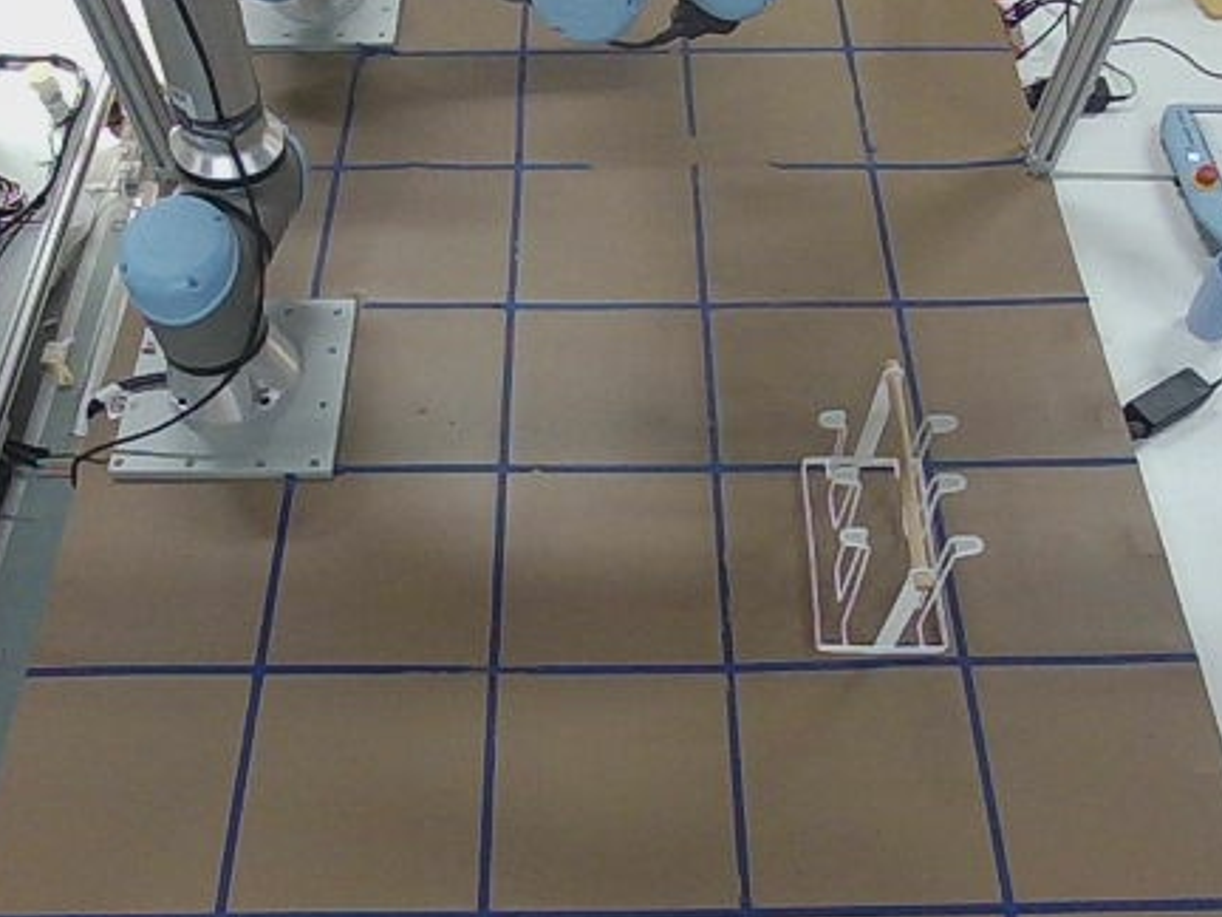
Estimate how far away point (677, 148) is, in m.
1.438
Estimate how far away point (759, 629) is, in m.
1.080
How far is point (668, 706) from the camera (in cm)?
104.1
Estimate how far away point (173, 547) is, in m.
1.129
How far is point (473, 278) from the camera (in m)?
1.321
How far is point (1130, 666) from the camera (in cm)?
105.7
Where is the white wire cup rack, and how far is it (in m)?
(881, 561), 1.113 m
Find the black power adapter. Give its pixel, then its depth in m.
(1175, 394), 1.291 m
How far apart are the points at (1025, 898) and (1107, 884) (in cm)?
7.8
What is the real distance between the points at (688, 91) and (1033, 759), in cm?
101.9
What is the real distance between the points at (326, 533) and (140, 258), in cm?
33.1
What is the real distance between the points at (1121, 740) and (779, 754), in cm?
33.5
